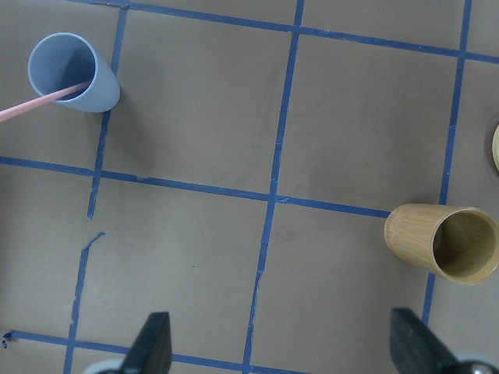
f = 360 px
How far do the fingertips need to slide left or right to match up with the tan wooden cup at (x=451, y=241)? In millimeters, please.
246 mm right
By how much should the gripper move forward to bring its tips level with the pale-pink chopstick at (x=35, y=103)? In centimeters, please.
22.3 cm
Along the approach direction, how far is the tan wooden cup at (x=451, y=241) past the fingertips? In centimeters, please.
30.3 cm
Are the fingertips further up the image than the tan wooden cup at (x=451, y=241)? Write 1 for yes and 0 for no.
0
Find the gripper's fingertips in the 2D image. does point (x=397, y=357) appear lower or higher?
lower
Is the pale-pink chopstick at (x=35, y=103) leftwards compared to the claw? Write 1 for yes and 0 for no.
1
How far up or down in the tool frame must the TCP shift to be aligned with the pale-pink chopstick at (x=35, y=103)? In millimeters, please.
125 mm up
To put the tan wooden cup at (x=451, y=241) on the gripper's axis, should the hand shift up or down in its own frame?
down
